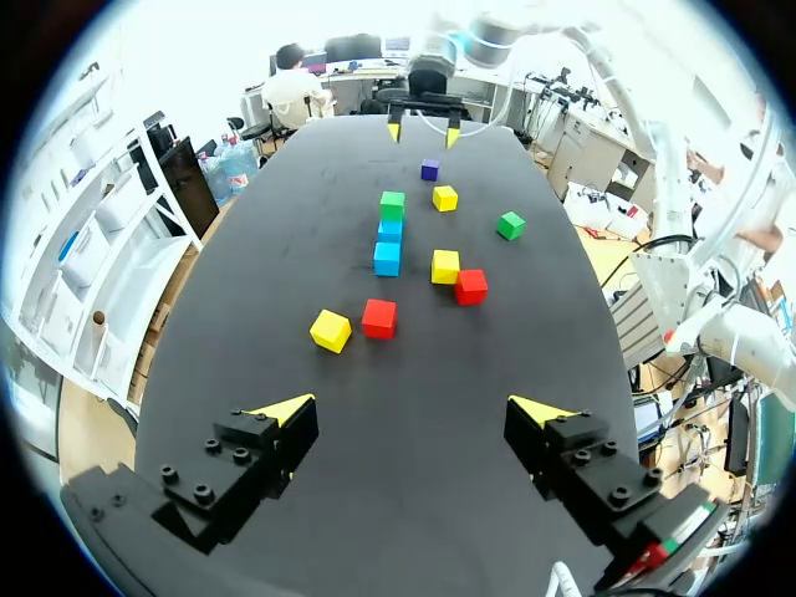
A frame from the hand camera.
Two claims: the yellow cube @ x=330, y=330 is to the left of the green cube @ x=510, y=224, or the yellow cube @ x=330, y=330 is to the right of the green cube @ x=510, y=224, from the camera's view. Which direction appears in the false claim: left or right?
Right.
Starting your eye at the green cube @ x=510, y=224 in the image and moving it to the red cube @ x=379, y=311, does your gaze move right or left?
Left.
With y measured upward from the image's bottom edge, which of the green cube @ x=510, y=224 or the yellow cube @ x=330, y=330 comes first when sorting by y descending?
The green cube.
